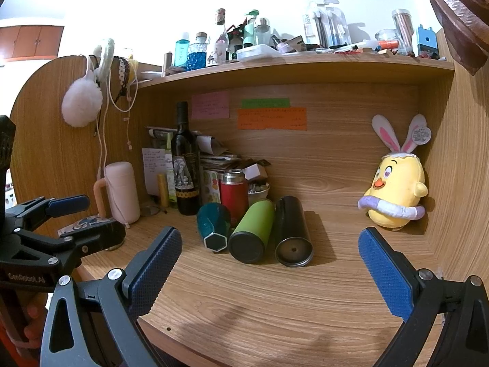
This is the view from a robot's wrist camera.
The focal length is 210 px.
From the camera's view, would pushing the green tumbler at [247, 244] on its left side make it slide toward the chick toy?
Answer: yes
Which side of the chick toy is the inner side, facing the green tumbler at [247, 244], in the image, left or right?
Answer: left
